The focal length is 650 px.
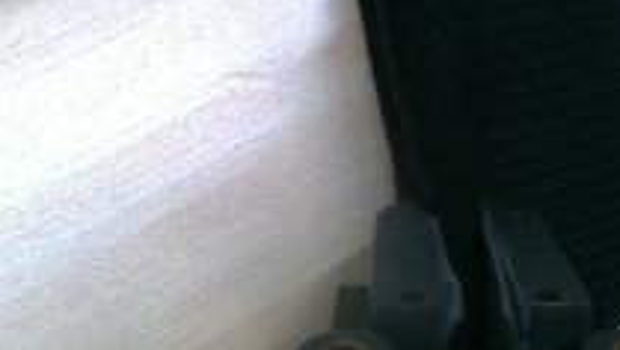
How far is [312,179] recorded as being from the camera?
125 mm

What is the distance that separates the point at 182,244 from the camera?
12.1 centimetres

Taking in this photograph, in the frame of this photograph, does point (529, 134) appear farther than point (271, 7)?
No

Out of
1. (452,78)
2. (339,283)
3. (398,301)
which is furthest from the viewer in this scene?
(339,283)

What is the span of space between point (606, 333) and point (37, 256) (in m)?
0.094

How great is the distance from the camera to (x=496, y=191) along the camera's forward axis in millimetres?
103

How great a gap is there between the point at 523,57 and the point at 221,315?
0.072 metres

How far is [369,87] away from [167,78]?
38 millimetres

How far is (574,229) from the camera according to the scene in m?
0.105

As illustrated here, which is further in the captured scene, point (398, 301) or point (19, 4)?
point (19, 4)

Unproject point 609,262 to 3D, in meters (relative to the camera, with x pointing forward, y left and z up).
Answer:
(0.105, -0.052, -0.015)

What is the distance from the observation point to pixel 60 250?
118mm

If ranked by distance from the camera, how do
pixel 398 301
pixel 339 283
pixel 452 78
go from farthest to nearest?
pixel 339 283 → pixel 452 78 → pixel 398 301

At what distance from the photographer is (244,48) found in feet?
0.410

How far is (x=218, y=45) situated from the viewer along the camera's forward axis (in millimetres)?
124

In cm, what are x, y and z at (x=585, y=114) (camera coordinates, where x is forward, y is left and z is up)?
(10.8, -4.8, 1.1)

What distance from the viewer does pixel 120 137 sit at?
0.121 metres

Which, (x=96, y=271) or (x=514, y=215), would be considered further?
(x=96, y=271)

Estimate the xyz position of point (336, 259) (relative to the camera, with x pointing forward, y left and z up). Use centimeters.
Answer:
(12.5, -0.5, -1.6)

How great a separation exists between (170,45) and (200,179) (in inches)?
0.98

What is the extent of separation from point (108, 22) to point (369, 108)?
5.0 centimetres

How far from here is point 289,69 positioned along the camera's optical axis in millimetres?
126
